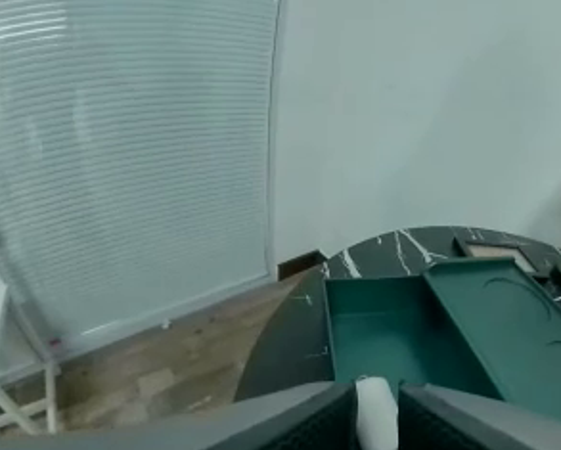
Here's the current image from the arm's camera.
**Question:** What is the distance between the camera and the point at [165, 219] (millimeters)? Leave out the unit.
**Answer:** 1016

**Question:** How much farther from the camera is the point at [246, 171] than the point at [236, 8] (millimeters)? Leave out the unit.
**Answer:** 246

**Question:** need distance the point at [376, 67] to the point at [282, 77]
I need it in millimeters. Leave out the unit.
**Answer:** 356

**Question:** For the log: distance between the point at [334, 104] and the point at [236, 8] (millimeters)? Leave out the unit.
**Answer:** 565

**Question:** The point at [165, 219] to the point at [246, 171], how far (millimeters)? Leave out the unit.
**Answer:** 324

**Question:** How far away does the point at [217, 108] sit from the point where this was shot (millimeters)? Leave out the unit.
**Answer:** 954

